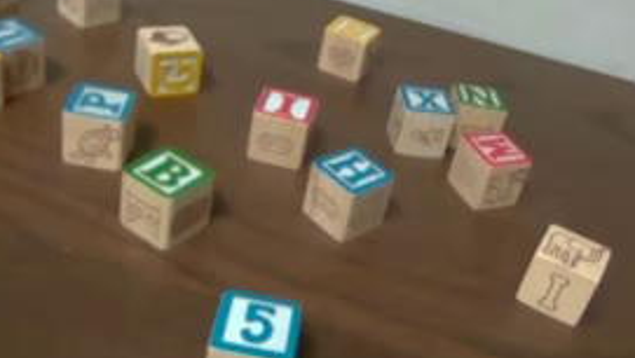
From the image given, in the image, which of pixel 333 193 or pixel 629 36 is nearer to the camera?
pixel 333 193

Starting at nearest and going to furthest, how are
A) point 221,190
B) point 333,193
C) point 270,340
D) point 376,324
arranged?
point 270,340 < point 376,324 < point 333,193 < point 221,190

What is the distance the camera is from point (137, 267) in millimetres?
331

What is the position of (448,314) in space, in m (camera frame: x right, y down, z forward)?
(0.059, 0.061, 0.341)

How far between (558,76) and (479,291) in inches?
10.58

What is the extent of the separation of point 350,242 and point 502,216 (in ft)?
0.305

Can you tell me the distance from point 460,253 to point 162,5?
0.295 m

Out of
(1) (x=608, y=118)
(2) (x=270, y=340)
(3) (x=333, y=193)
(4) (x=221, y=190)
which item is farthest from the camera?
(1) (x=608, y=118)

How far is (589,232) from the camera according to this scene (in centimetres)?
41.1

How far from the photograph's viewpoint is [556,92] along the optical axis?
54.4 centimetres

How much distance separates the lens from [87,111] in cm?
36.6

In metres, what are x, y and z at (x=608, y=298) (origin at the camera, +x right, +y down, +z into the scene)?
(0.143, 0.058, 0.370)

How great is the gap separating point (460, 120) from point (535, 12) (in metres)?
0.186

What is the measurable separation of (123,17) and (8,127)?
0.148 meters

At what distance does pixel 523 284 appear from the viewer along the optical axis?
35.0 centimetres

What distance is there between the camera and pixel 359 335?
12.65 inches

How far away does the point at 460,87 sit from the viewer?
452 mm

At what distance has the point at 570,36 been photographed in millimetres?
579

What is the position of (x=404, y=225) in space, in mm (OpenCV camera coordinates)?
(45, 24, 388)

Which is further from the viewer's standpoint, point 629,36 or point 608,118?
point 629,36

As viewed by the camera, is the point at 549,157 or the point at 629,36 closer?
the point at 549,157

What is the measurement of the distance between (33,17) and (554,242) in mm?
354

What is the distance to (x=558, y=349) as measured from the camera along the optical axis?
13.21 inches
